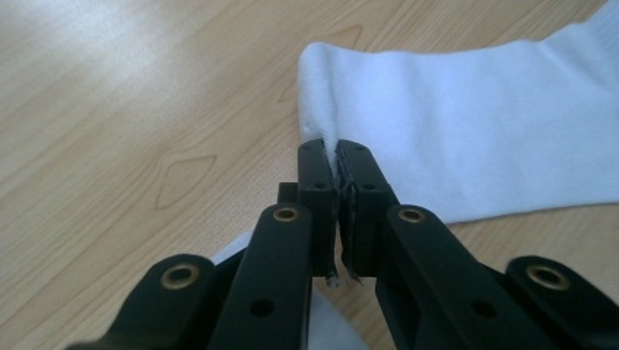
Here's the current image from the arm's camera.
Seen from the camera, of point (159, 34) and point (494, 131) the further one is point (159, 34).
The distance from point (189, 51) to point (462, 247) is 151 millimetres.
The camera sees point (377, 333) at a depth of 105 millimetres.
